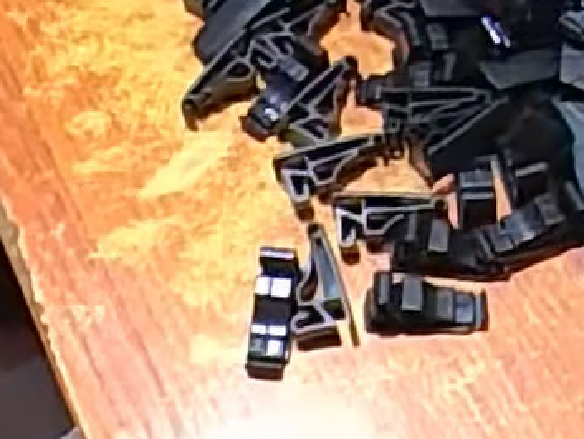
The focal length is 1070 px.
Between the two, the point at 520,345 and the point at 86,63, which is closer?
the point at 520,345

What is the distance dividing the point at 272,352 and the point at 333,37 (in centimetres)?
10.0

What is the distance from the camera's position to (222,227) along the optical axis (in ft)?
0.94

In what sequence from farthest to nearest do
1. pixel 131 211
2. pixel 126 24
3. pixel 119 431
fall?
1. pixel 126 24
2. pixel 131 211
3. pixel 119 431

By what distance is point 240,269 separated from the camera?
0.28m

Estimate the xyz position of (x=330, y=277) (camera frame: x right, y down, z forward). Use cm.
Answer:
(1.0, 1.5, 27.3)

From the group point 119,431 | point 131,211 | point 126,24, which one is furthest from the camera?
point 126,24

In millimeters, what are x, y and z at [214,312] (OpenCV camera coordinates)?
(-20, 23, 278)

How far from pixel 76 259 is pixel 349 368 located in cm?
7.8

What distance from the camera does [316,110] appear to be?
0.29 m

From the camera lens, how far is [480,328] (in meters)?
0.27

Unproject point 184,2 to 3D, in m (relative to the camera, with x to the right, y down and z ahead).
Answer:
(-0.032, -0.065, 0.321)

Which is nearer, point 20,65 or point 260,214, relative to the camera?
point 260,214

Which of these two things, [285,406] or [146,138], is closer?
[285,406]

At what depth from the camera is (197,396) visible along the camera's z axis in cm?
26.7

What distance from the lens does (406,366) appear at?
26.6cm

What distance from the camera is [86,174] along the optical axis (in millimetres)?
299

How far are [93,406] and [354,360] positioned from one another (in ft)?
0.21

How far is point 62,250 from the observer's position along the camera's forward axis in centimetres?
28.9

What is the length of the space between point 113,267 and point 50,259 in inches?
0.67

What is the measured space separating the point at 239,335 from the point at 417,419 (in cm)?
5.0

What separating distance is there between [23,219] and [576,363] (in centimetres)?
15.0

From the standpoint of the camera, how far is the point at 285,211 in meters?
0.29
